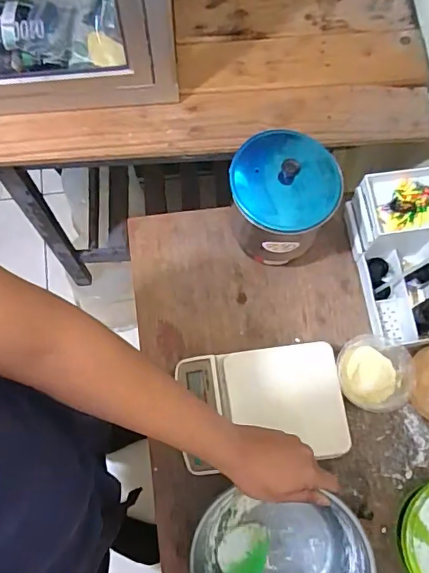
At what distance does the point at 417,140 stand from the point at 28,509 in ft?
2.27

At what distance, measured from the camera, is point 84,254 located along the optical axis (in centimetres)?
113.4

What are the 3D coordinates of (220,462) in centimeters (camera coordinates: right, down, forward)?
(0.5, 18.1, 48.9)

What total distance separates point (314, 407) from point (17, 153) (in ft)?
1.80

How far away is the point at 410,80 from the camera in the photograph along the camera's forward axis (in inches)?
29.95

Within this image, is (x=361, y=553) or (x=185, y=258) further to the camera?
(x=185, y=258)

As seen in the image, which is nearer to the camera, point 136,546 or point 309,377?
point 309,377

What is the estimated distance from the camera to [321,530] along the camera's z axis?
0.61 m

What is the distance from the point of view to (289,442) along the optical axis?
0.54 metres

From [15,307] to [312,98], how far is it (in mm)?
569

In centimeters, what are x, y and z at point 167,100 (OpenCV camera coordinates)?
(-7.0, -26.3, 72.8)

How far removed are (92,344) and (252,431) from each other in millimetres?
235

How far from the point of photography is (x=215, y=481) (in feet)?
2.04

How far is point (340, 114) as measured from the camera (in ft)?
2.43

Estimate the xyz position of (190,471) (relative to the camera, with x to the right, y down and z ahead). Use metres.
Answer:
(-0.032, 0.247, 0.634)

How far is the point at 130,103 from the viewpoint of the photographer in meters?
0.73

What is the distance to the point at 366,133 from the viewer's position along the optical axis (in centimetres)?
73.0

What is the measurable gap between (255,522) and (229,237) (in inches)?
16.02

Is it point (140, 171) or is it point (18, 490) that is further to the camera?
point (140, 171)

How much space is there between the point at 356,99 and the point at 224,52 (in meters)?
0.21

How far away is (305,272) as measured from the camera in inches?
29.38

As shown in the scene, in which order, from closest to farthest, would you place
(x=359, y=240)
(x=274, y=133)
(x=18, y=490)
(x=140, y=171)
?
(x=18, y=490) → (x=274, y=133) → (x=359, y=240) → (x=140, y=171)

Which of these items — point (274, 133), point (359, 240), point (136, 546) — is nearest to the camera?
point (274, 133)
